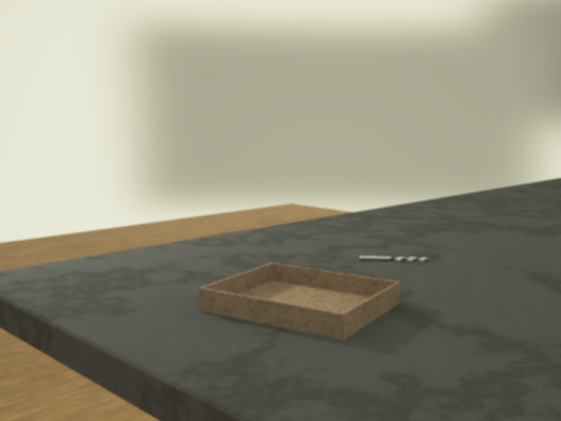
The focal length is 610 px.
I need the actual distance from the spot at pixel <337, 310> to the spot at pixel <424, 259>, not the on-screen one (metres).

0.201

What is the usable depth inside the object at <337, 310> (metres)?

0.016

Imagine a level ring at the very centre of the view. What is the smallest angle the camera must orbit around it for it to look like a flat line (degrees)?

8

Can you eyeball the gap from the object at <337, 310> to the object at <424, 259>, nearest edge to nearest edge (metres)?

0.121

